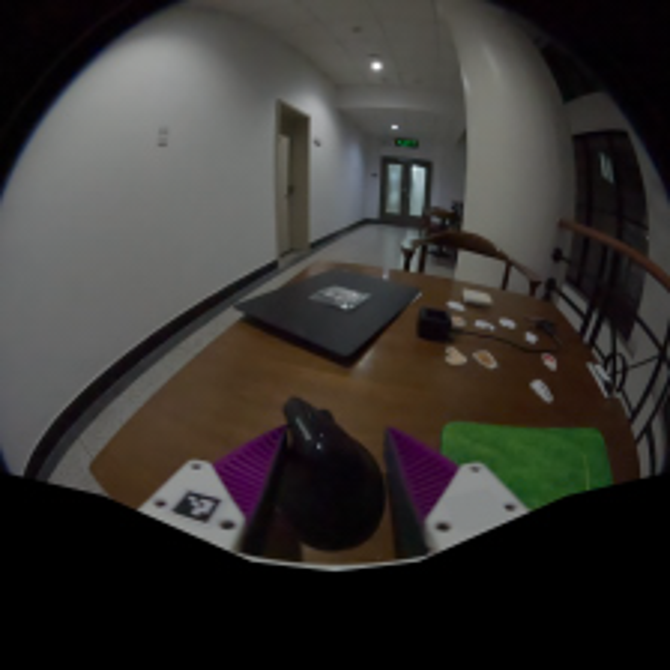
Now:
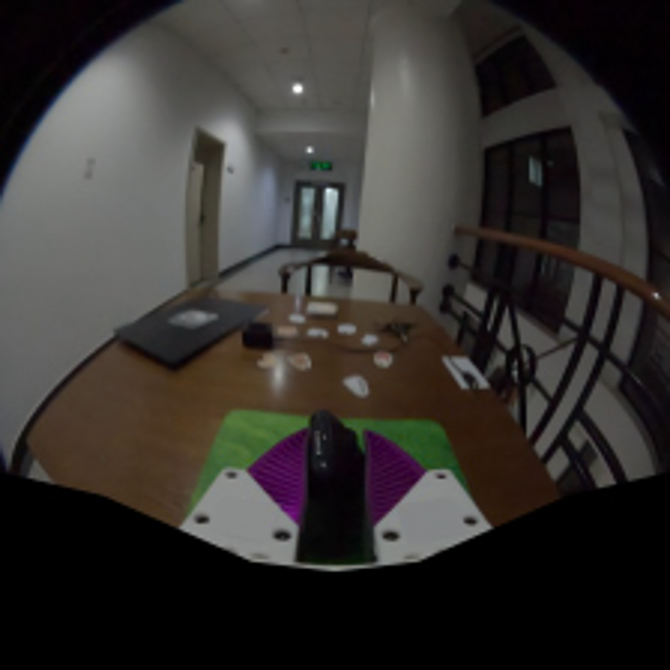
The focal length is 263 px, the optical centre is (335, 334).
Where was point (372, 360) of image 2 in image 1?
[542, 361]
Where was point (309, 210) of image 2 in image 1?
[397, 187]
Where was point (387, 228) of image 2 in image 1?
[496, 213]
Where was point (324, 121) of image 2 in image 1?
[407, 98]
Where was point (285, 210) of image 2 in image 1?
[372, 185]
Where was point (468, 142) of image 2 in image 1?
[562, 135]
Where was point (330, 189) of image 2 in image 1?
[417, 167]
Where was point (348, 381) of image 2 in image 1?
[533, 385]
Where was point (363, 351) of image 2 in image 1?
[533, 351]
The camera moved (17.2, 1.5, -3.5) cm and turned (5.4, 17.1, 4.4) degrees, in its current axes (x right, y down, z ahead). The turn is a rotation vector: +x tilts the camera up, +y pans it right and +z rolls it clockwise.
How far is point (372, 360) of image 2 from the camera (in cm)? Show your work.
Same point in image 1: (542, 361)
Lens distortion: too large to triangulate
Depth ≈ 44.5 cm
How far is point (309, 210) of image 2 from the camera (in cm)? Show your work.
Same point in image 1: (397, 187)
Lens distortion: too large to triangulate
Depth ≈ 628.1 cm
